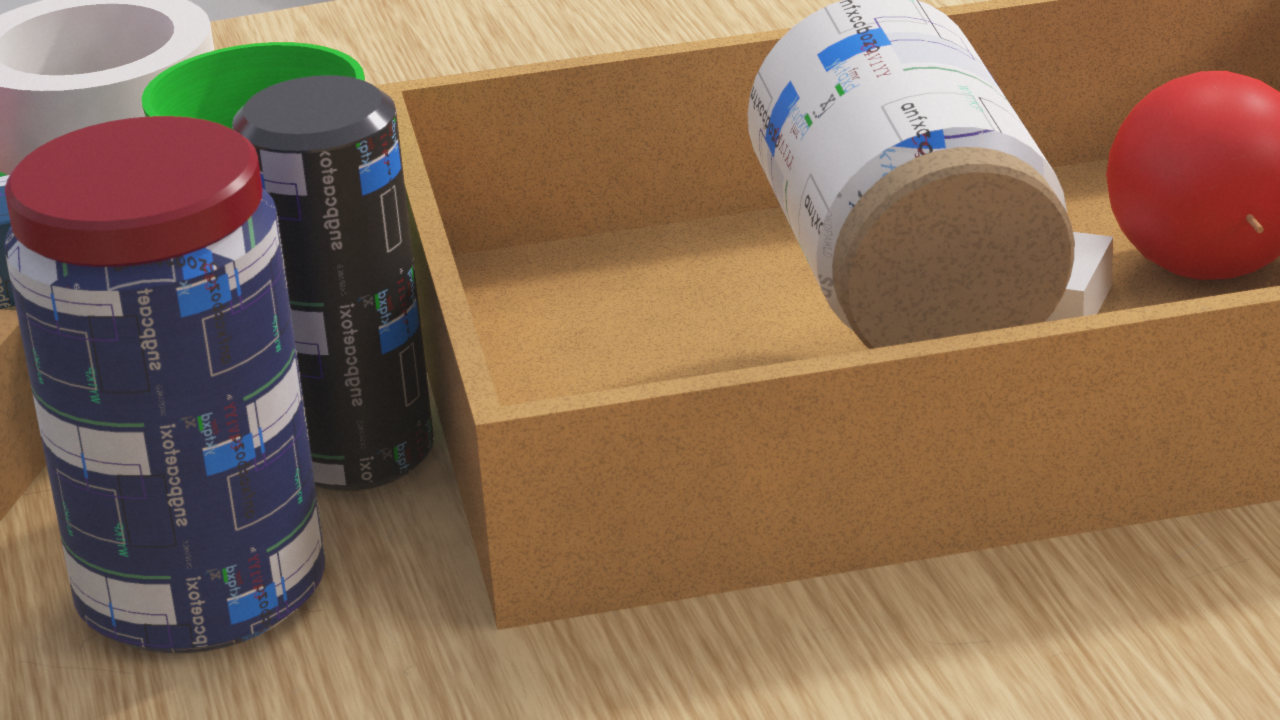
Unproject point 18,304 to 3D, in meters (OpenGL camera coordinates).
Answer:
(-0.185, 0.016, -0.840)

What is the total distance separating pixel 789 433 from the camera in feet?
2.858

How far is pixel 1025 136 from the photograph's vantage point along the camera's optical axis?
3.003 feet

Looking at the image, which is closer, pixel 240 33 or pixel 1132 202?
pixel 1132 202

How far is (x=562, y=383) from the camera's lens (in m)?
1.010

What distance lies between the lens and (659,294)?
1064 mm

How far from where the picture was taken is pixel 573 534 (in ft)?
2.865

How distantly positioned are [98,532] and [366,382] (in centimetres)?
11.6

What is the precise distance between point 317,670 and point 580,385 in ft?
0.588

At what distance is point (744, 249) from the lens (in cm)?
109.1

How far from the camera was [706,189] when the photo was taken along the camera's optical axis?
43.70 inches

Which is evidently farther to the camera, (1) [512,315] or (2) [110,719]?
(1) [512,315]

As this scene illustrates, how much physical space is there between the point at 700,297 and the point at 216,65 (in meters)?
0.198

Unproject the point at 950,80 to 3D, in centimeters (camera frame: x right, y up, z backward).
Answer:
(10.2, 9.2, -92.6)

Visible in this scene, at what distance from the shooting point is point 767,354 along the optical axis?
1019 millimetres

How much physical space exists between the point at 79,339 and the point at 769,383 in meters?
0.207

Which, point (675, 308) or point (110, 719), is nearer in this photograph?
point (110, 719)

